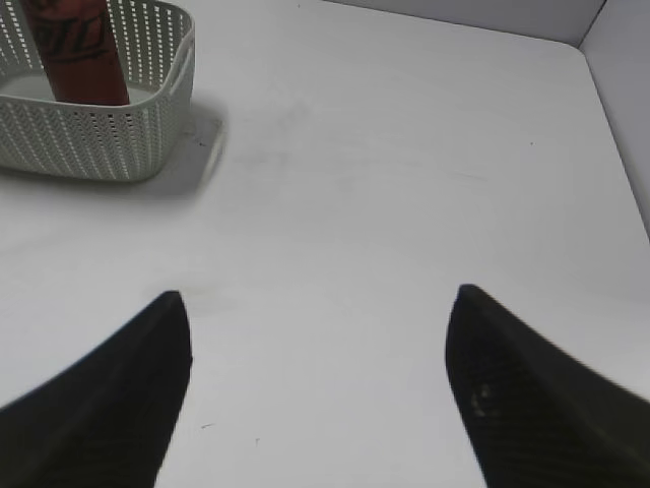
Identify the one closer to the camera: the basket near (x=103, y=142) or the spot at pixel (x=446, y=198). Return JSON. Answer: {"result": "basket near (x=103, y=142)"}
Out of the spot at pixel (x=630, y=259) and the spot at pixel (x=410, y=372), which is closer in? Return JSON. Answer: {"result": "spot at pixel (x=410, y=372)"}
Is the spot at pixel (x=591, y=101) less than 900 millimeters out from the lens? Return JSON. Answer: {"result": true}
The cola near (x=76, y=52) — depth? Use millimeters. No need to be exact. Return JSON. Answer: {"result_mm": 366}
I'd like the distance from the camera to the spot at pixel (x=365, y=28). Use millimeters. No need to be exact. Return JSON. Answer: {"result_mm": 618}
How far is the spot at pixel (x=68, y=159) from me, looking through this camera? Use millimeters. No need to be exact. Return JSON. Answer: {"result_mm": 388}
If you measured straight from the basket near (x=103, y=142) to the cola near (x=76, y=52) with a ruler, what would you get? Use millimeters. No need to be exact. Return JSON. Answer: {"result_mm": 67}
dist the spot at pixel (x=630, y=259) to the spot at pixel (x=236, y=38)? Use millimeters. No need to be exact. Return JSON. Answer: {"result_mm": 464}
